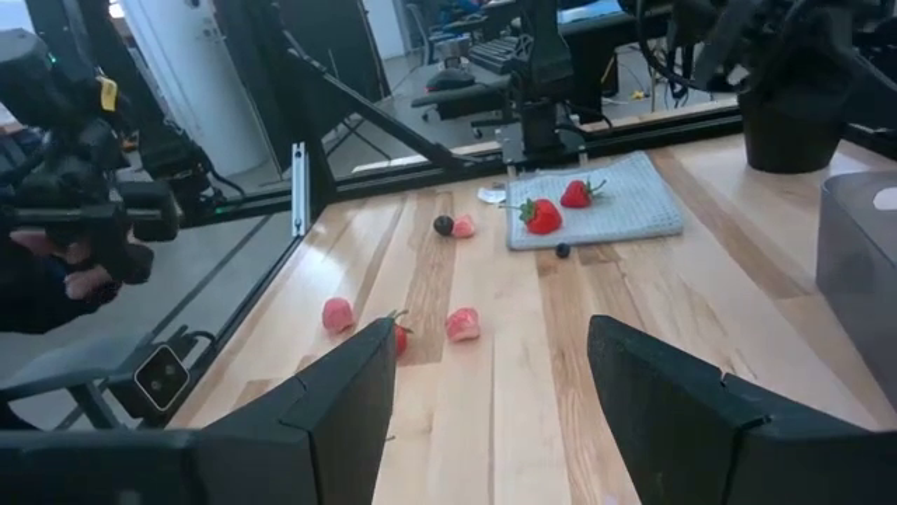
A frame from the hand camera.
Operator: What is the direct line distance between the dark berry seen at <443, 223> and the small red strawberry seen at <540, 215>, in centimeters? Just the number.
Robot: 12.4
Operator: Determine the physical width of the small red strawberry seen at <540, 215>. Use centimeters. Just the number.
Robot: 3.6
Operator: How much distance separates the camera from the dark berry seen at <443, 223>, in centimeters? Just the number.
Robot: 55.7
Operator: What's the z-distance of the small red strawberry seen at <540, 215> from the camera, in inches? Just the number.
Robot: 19.3
